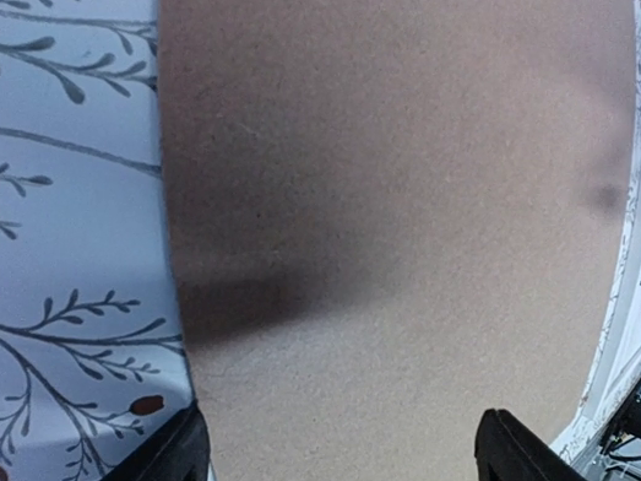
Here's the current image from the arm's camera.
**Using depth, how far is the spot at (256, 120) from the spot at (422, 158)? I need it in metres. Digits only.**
0.053

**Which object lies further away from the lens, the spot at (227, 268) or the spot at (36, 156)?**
spot at (227, 268)

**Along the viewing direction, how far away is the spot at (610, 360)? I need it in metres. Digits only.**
0.307

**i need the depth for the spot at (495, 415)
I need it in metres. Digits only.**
0.086

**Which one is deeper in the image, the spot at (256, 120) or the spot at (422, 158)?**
spot at (422, 158)

